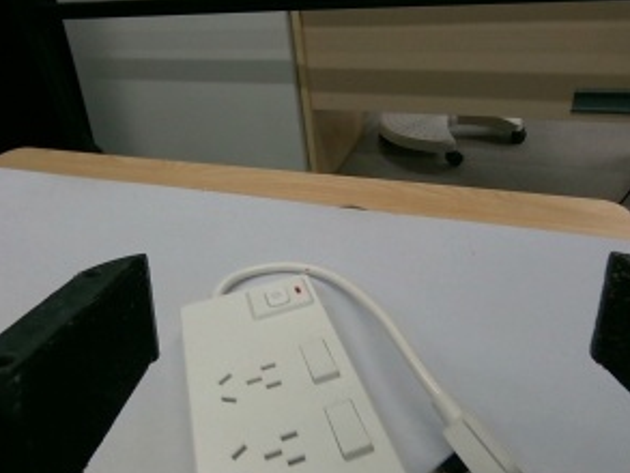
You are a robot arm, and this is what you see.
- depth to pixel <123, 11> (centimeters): 112.4
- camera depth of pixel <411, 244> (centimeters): 37.0
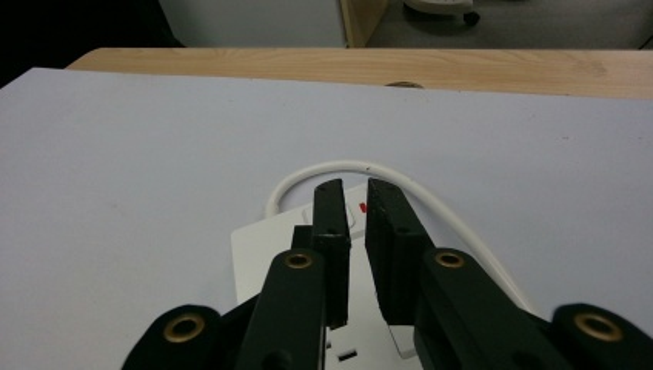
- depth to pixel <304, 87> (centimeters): 31.2
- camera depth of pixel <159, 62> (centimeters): 46.1
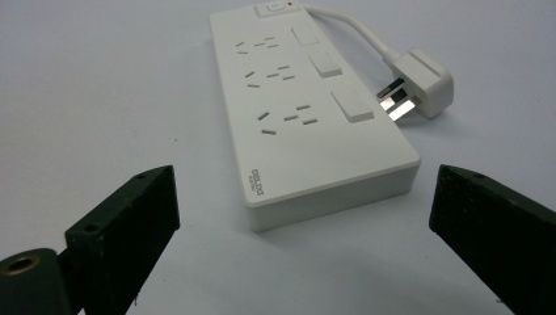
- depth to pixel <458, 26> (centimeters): 25.7
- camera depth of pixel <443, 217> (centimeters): 9.0
